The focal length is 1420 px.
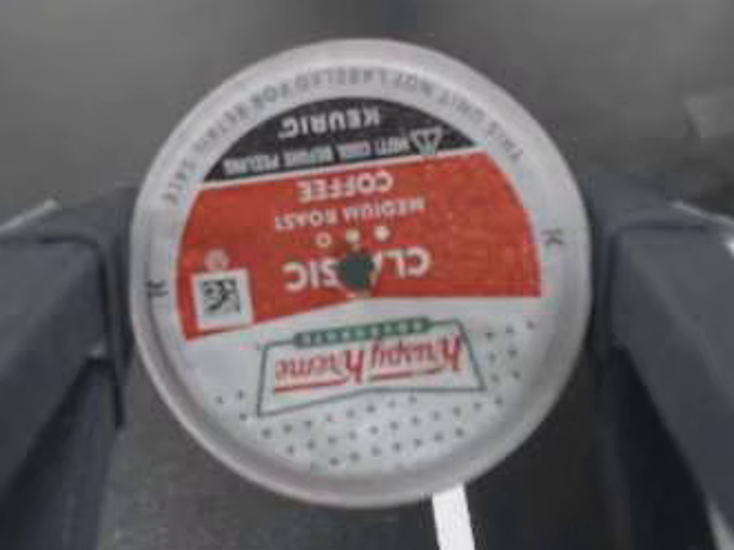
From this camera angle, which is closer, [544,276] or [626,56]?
[544,276]

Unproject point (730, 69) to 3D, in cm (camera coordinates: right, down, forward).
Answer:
(12.1, -6.8, 47.0)

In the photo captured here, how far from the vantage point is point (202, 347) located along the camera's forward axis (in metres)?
0.115

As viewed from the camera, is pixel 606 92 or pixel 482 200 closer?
pixel 482 200

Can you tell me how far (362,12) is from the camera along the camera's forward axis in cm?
53.0

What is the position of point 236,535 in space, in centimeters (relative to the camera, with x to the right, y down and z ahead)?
(-3.6, 7.2, 39.4)

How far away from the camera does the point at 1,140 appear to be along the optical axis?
525 mm

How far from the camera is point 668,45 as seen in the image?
484mm

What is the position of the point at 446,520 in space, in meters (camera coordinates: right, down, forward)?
(0.021, 0.066, 0.382)

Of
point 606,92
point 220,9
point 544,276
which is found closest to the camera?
point 544,276

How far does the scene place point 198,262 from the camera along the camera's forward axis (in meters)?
0.115

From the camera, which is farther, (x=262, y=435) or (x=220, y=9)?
(x=220, y=9)

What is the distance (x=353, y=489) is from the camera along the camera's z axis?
0.377ft

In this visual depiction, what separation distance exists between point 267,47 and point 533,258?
426 millimetres

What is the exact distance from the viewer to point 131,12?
56.0cm

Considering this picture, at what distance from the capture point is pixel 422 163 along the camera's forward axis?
4.46 inches

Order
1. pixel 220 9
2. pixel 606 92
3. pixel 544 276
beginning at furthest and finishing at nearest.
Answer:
pixel 220 9, pixel 606 92, pixel 544 276

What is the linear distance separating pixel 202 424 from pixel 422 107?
1.24 inches

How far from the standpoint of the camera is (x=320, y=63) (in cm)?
11.4

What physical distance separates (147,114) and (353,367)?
41.6 centimetres

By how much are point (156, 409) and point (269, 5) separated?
0.189 m

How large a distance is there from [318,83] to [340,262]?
15 millimetres
